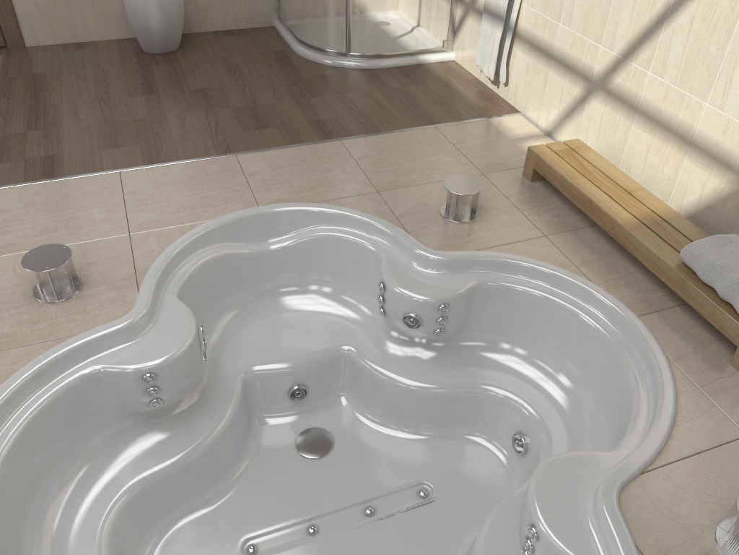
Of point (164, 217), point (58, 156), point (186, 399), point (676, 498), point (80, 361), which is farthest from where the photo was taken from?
point (58, 156)

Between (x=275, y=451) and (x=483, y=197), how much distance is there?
1.32 meters

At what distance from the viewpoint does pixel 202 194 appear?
262 centimetres

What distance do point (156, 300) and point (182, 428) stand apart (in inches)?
17.5

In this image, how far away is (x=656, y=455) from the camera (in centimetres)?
168

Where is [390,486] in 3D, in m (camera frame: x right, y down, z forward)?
(0.07, 0.76, 2.32)

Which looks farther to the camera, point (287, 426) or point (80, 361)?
point (287, 426)

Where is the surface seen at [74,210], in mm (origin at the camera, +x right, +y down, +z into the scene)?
(-1154, -261, 2505)

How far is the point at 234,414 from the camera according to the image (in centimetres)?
228

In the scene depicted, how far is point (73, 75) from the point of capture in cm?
354

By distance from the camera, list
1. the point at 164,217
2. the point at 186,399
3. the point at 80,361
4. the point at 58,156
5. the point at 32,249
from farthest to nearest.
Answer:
the point at 58,156 → the point at 164,217 → the point at 186,399 → the point at 32,249 → the point at 80,361

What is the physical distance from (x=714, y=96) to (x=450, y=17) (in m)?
1.93

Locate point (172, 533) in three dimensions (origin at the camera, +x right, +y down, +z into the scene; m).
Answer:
(-0.66, 0.86, 2.15)

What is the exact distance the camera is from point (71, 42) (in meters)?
3.93

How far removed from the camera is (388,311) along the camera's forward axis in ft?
7.80

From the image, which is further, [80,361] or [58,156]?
[58,156]

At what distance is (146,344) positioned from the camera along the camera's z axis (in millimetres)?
2018

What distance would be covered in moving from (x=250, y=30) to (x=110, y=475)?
314cm

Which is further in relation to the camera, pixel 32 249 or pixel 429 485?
pixel 429 485

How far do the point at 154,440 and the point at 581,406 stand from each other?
148 cm

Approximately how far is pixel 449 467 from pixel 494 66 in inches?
82.2

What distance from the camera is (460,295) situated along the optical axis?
2.28m

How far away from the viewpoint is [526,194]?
2.71m
